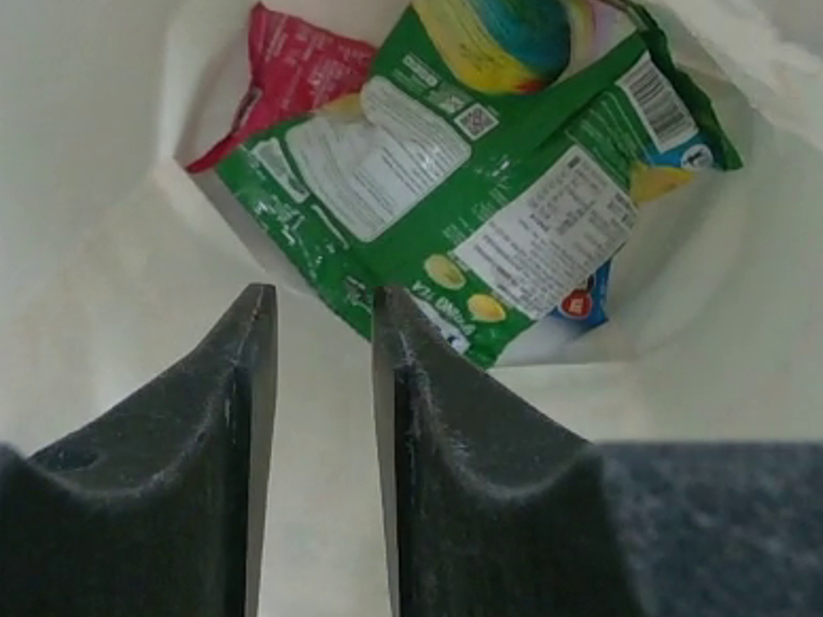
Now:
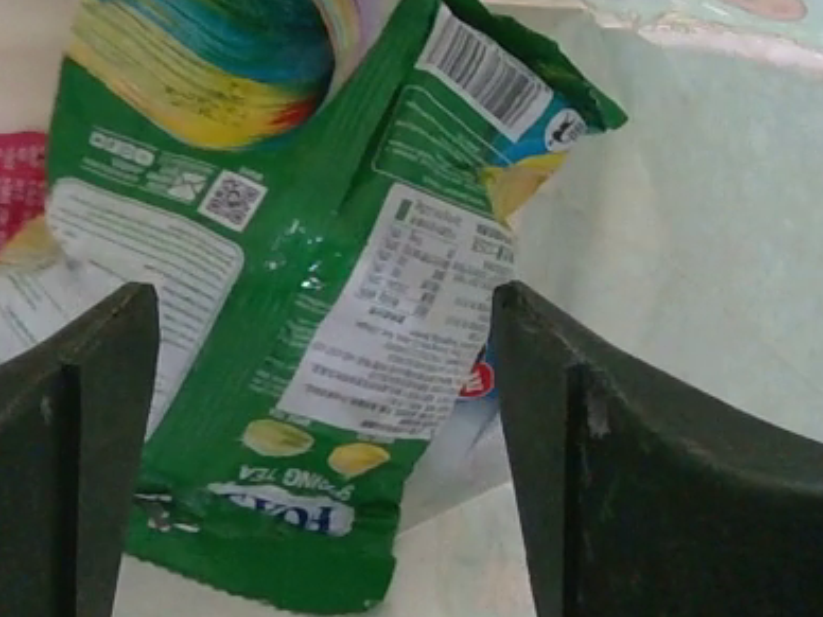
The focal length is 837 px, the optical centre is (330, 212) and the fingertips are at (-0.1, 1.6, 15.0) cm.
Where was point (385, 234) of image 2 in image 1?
[557, 173]
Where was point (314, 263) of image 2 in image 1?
[509, 175]
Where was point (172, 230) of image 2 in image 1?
[435, 125]
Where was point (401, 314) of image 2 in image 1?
[548, 226]
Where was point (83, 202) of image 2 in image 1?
[386, 93]
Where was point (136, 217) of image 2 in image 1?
[416, 111]
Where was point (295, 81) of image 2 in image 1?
[540, 67]
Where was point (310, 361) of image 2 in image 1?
[483, 231]
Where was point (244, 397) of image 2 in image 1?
[437, 237]
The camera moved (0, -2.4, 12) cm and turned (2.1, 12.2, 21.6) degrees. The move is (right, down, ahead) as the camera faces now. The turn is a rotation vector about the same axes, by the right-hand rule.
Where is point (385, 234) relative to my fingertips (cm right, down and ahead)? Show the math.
Match in image 1: (557, 173)
Lens distortion: small
With the camera's turn undone = (557, 173) rotated by (-2.1, -12.2, -21.6) degrees = (354, 158)
Parallax in y = 158 - 234 = -76 px
Pixels from centre = 158 - 212 = -54 px
Depth = (focal length · move down - pixels from centre · move ahead) / parallax = (837 · (-2.4) - (-54) · 12) / (-76) = (-2008.8 - (-648)) / (-76) = -1360.8 / (-76) = 17.9 cm
Right of the camera = (x - centre x) · depth / focal length = (385 - 330) · 17.9 / 837 = 1.2 cm
Down from the camera = (y - centre y) · depth / focal length = (234 - 212) · 17.9 / 837 = 0.5 cm
Offset = (right, down, depth) - fingertips = (1.2, 0.5, 17.9) - (-0.1, 1.6, 15.0) = (1.3, -1.1, 2.9) cm
Between the fingers? no
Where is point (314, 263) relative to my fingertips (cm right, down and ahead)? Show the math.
Match in image 1: (509, 175)
Lens distortion: small
With the camera's turn undone = (509, 175) rotated by (-2.1, -12.2, -21.6) degrees = (312, 177)
Parallax in y = 177 - 263 = -86 px
Pixels from centre = 177 - 212 = -35 px
Depth = (focal length · move down - pixels from centre · move ahead) / parallax = (837 · (-2.4) - (-35) · 12) / (-86) = (-2008.8 - (-420)) / (-86) = -1588.8 / (-86) = 18.5 cm
Right of the camera = (x - centre x) · depth / focal length = (314 - 330) · 18.5 / 837 = -0.4 cm
Down from the camera = (y - centre y) · depth / focal length = (263 - 212) · 18.5 / 837 = 1.1 cm
Offset = (right, down, depth) - fingertips = (-0.4, 1.1, 18.5) - (-0.1, 1.6, 15.0) = (-0.3, -0.5, 3.5) cm
Between the fingers? no
